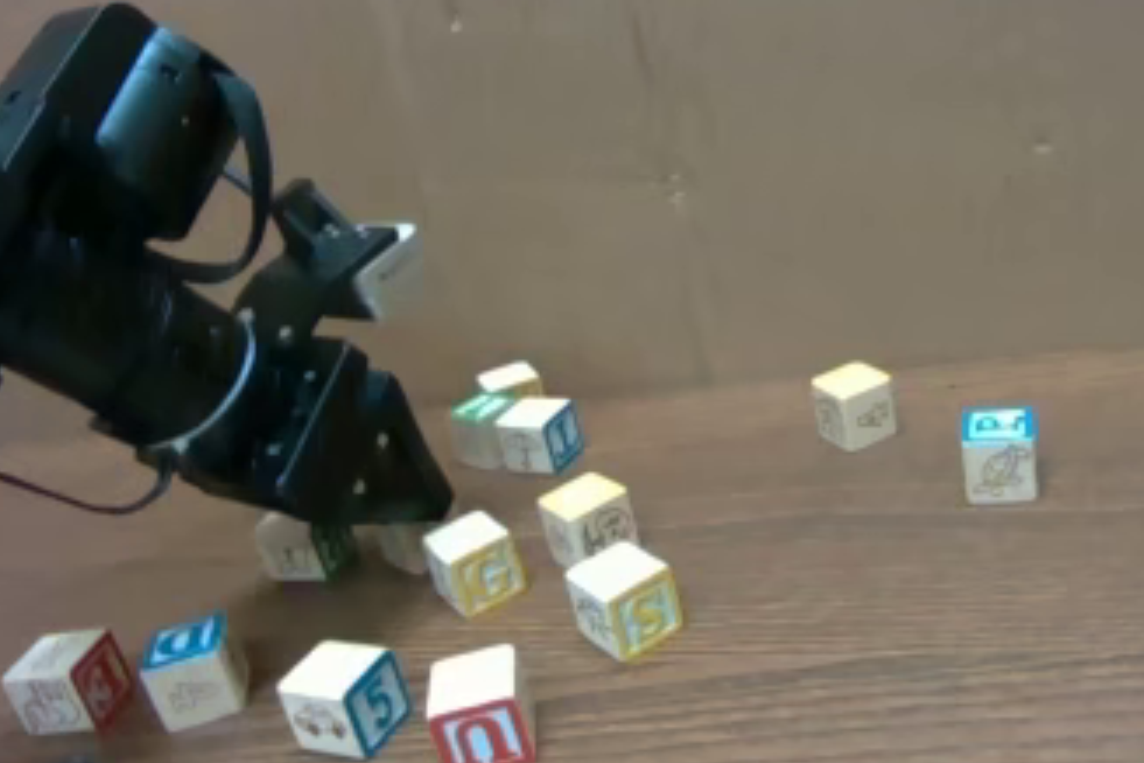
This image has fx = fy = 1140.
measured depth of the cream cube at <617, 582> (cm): 42.7
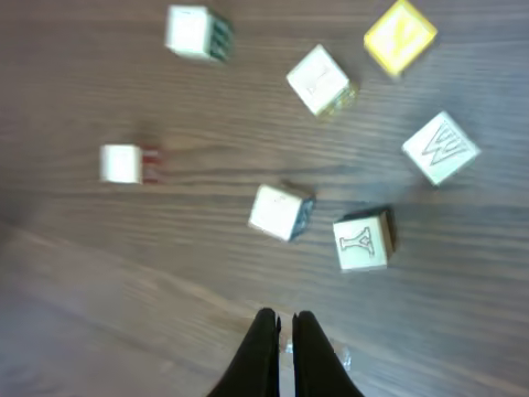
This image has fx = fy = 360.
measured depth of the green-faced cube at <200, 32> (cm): 24.6
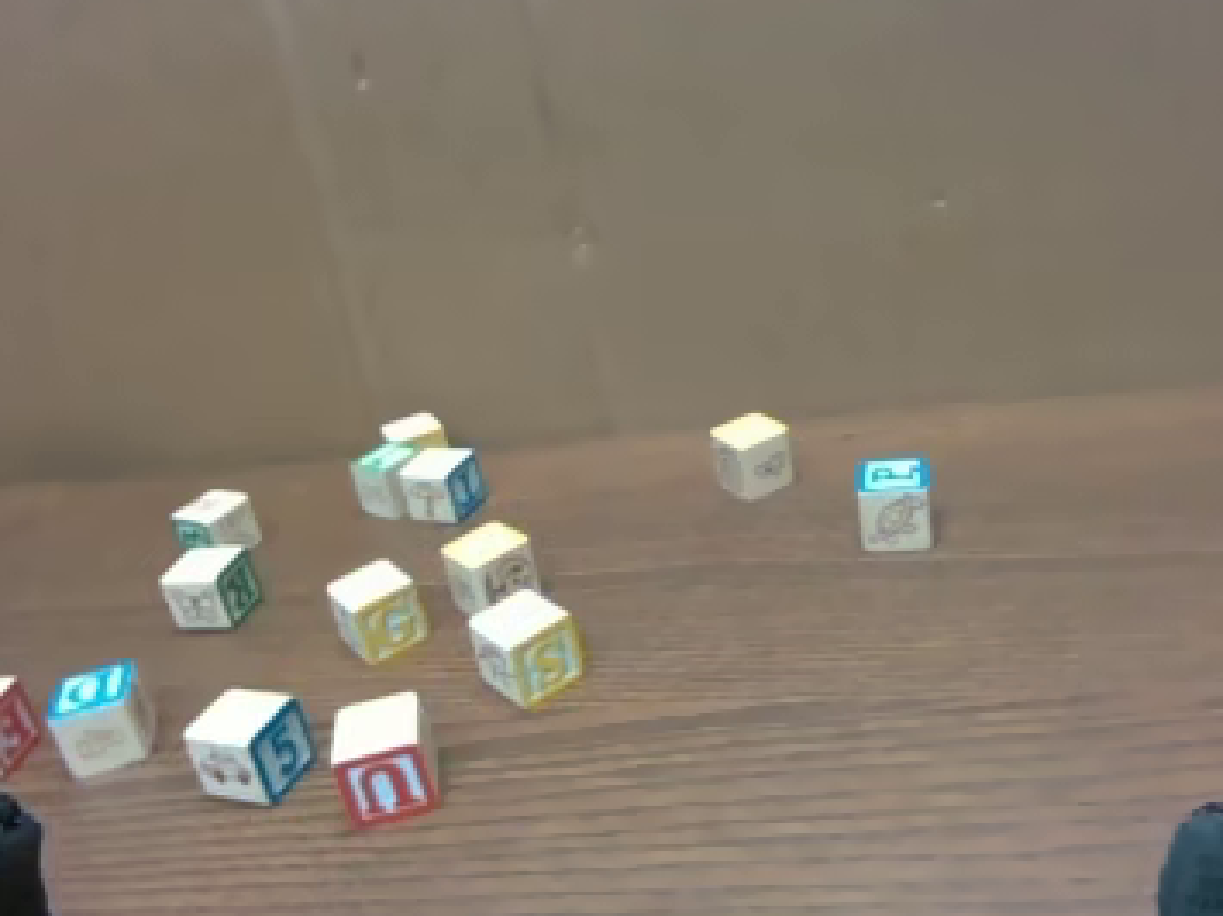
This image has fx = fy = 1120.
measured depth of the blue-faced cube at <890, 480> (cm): 48.0
